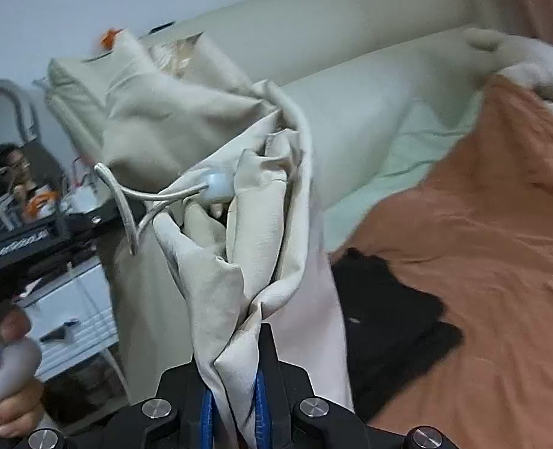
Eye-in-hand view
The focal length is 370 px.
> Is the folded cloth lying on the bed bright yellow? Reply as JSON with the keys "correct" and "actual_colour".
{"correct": false, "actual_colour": "black"}
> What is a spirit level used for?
A spirit level is used to check whether a surface is level or upright.
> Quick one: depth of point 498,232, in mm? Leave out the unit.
687
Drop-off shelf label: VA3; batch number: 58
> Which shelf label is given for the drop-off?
The drop-off shelf label is VA3.
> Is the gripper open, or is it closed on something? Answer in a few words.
Closed on something
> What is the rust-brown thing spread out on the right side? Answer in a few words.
A blanket or bed cover
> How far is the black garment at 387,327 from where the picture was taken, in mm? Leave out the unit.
528
